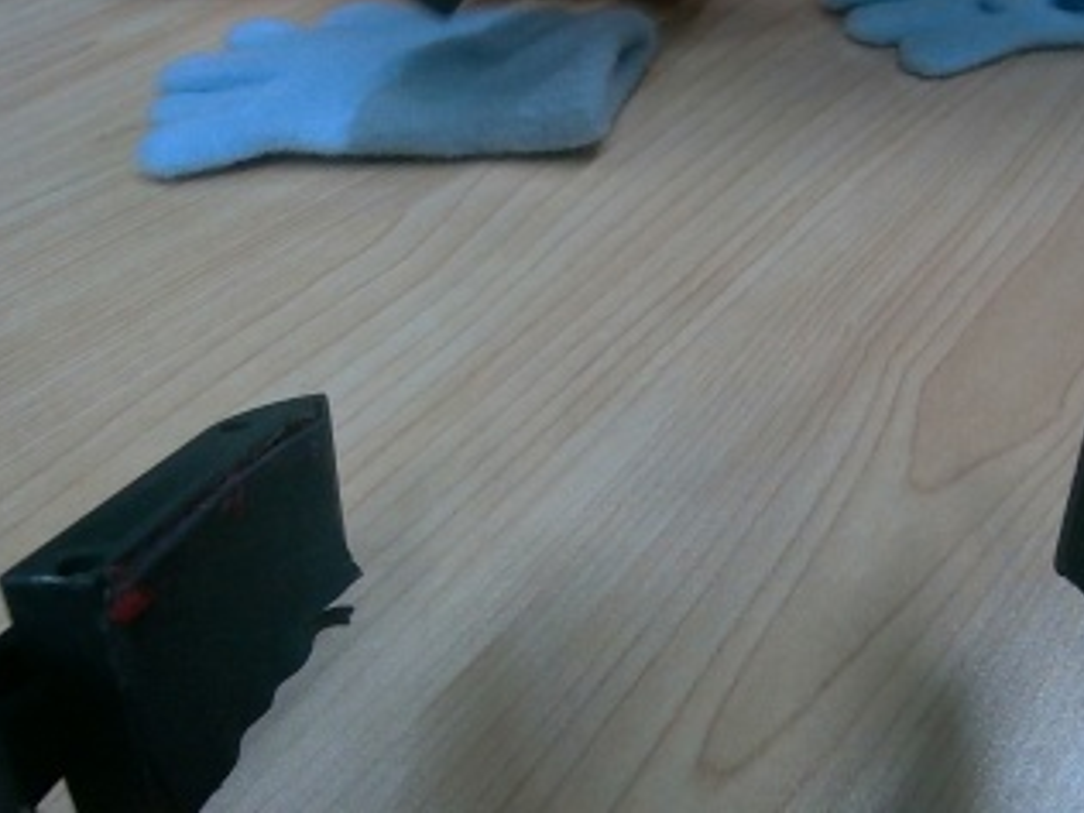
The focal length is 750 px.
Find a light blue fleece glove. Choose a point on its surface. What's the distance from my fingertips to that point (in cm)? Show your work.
Where the fingertips would meet: at (694, 451), depth: about 11.4 cm
Light blue fleece glove: at (502, 80), depth: about 18.7 cm
Ahead = object depth - fingertip depth = 18.7 - 11.4 = 7.3 cm
Right of the fingertips: about -4.2 cm
Down from the fingertips: about -8.8 cm
Straight-line distance = sqrt(ahead^2 + right^2 + down^2) = sqrt(7.3^2 + (-4.2)^2 + (-8.8)^2) = 12.2 cm
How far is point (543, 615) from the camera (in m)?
0.117
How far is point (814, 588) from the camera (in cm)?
11.8
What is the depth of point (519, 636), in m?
0.115
